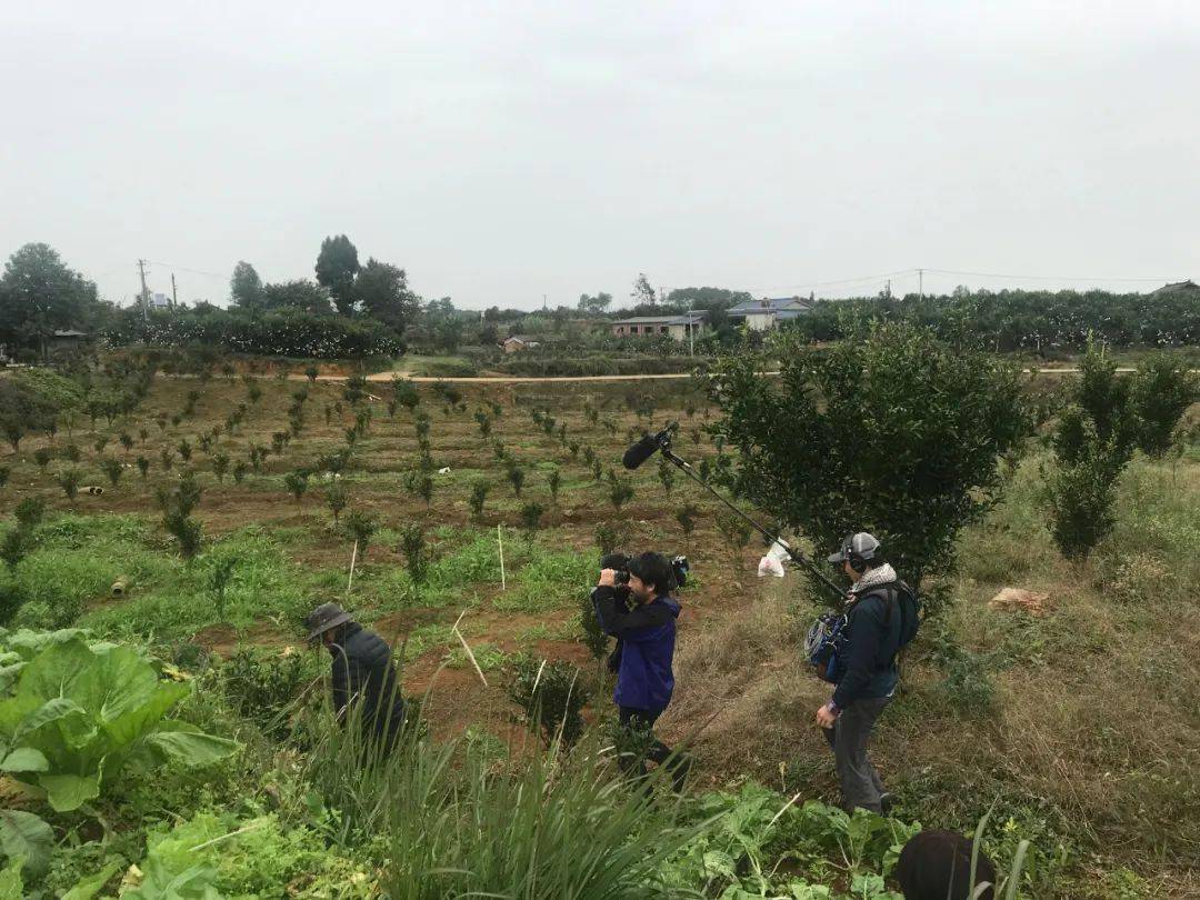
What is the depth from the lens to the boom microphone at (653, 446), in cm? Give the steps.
Edges: (623, 455), (677, 428)
Physical size across the view ≈ 32.9 cm
Size in pixels = √((677 − 623)² + (455 − 428)²) = 60 px
Focal length ≈ 800 px
Depth = focal length × physical size ÷ size in pixels = 800 × 32.9 ÷ 60 = 438.7 cm
